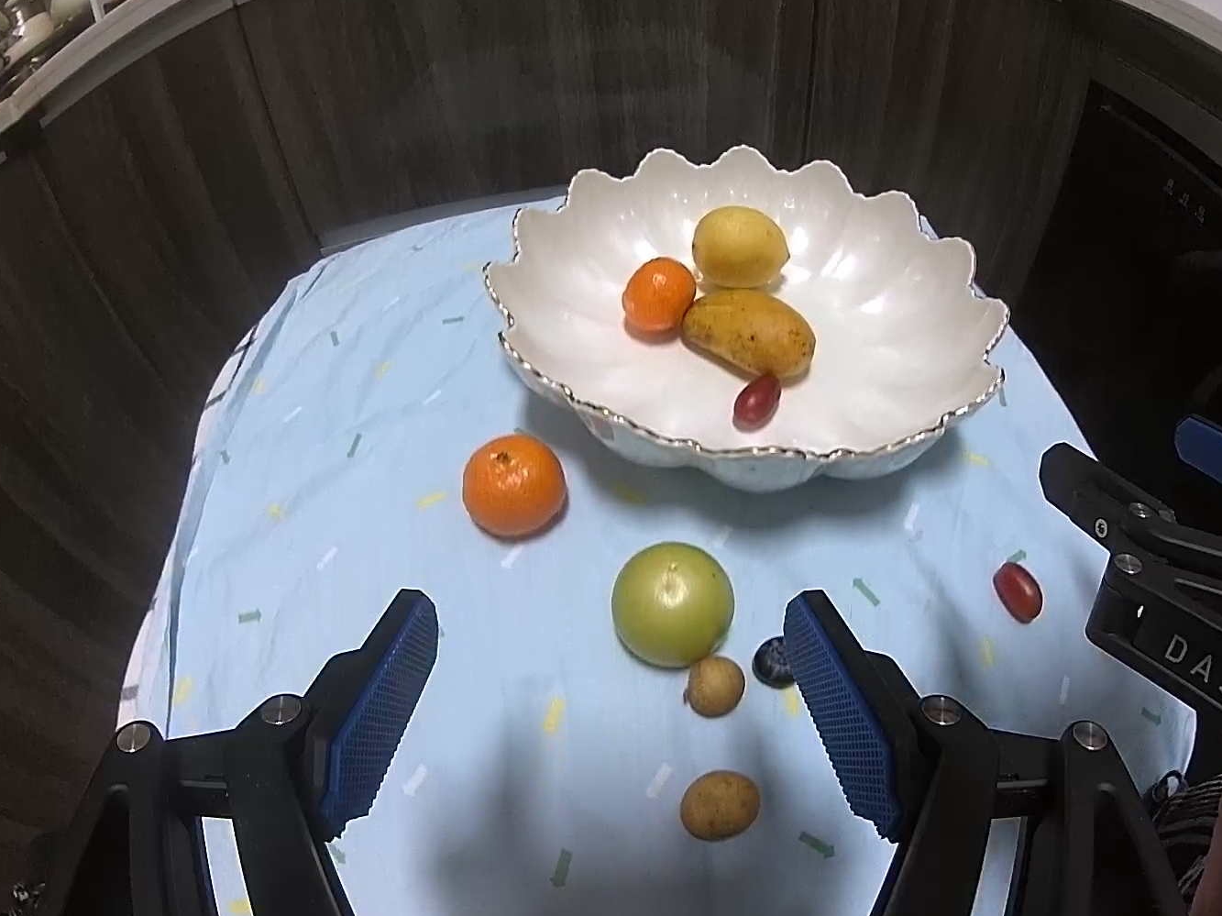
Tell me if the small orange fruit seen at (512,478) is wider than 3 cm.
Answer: yes
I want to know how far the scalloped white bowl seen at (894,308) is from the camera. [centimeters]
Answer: roughly 32.5 cm
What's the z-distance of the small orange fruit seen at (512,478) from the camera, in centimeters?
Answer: roughly 24.4 cm
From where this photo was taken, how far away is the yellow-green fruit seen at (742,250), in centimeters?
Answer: roughly 32.0 cm
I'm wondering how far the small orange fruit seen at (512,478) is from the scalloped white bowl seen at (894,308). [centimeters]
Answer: roughly 26.3 cm
